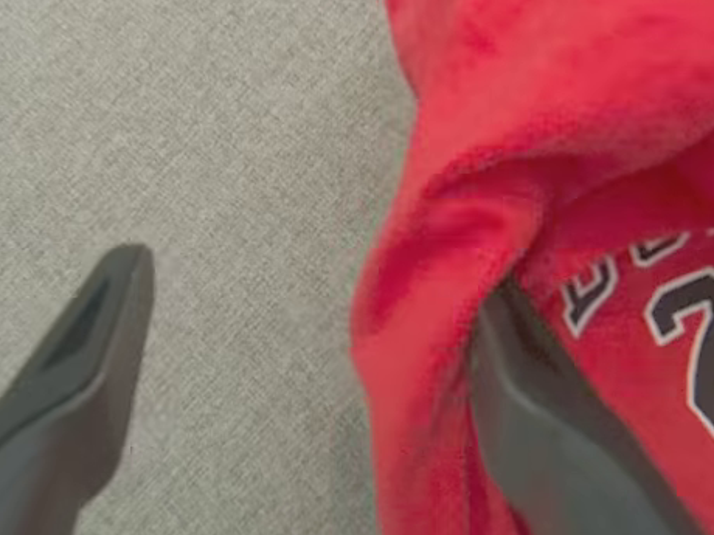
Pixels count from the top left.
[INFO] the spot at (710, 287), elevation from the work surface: 35 millimetres
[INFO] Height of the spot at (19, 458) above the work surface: 118 millimetres
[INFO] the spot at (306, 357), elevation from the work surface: 0 millimetres
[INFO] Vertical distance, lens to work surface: 179 millimetres
